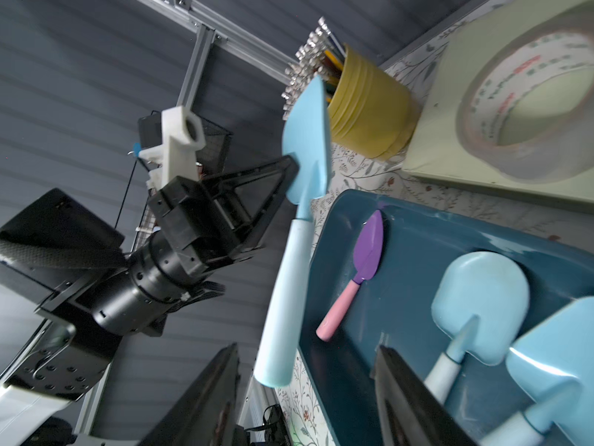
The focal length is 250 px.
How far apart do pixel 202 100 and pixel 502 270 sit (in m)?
0.67

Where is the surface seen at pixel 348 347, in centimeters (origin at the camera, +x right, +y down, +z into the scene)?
(7.9, 17.6, 37.9)

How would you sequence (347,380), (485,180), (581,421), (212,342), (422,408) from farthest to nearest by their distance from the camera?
(212,342) → (347,380) → (485,180) → (581,421) → (422,408)

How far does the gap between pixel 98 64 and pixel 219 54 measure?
0.846 ft

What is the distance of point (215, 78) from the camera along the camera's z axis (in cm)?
63.1

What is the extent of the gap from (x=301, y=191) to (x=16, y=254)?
0.19 meters

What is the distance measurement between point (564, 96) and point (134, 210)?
72.1 cm

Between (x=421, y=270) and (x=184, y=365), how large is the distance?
0.65m

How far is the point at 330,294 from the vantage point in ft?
1.46

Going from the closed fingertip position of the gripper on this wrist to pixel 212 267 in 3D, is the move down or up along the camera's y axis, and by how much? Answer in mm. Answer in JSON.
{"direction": "up", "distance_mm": 19}

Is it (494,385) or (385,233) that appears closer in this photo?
(494,385)

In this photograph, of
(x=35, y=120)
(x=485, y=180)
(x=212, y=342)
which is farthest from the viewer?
(x=212, y=342)

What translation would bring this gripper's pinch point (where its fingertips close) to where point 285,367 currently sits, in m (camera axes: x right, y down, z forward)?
(-0.012, 0.035, 0.062)

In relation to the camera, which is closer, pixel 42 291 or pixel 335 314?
pixel 42 291

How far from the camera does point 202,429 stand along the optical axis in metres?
0.06

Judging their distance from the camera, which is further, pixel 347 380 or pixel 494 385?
pixel 347 380

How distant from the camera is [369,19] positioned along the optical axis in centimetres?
48.0

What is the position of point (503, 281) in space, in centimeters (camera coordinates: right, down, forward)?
(18.0, 4.7, 20.8)

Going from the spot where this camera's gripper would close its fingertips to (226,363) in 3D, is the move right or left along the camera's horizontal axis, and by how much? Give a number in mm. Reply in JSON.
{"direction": "left", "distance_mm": 28}

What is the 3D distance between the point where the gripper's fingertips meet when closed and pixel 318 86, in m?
0.16

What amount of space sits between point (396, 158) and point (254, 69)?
472 mm

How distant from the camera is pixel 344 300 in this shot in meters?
0.39

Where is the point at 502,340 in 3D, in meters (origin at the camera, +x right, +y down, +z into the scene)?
(0.171, 0.090, 0.199)

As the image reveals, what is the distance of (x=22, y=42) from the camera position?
51.8 centimetres

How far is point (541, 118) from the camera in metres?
0.19

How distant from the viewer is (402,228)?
34.4 centimetres

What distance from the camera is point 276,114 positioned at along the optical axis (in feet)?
2.28
